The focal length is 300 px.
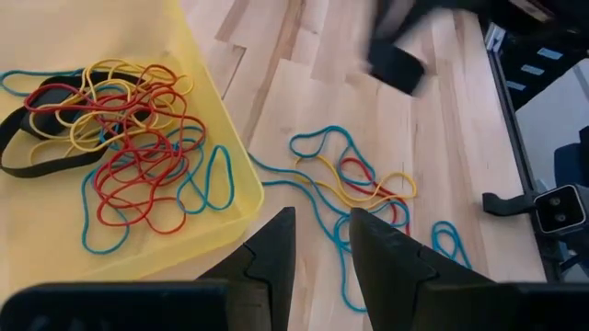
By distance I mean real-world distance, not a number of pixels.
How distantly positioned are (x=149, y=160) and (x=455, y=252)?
0.971 feet

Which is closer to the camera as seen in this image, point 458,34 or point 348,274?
point 348,274

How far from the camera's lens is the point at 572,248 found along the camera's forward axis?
11.39 inches

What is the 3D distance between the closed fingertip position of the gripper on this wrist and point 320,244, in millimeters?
163

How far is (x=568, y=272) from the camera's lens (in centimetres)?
29.5

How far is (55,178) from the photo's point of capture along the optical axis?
0.245m

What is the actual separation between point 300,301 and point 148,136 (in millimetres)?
200

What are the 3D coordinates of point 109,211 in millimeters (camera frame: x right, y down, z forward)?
(-151, 35, 239)

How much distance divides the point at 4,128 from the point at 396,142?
37.1 cm

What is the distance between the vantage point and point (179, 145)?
0.271 m

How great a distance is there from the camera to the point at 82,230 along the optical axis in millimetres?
229

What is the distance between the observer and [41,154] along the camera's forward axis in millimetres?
252

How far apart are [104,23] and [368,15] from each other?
1.212 feet

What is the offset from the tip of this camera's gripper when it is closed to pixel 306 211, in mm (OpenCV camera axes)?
(-2, 21, 168)

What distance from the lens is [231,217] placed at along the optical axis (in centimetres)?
25.7

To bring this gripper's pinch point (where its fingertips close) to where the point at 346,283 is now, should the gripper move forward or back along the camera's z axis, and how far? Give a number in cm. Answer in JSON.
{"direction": "forward", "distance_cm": 14.2}

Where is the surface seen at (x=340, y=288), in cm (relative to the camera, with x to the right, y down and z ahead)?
(3.7, 10.0, 24.8)

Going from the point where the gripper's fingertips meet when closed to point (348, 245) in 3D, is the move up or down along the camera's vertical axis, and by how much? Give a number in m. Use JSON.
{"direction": "down", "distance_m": 0.050}

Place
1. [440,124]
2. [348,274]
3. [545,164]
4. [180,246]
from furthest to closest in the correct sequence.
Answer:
[545,164]
[440,124]
[348,274]
[180,246]

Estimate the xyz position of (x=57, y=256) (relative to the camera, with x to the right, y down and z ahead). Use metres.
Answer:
(-0.177, 0.065, 0.218)

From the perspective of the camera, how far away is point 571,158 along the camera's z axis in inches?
42.63

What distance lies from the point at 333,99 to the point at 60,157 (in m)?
0.279

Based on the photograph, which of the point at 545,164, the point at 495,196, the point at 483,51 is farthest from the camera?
the point at 545,164

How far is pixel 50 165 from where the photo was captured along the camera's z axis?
0.783ft

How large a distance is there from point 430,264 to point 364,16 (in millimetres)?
486

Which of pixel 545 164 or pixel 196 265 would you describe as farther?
pixel 545 164
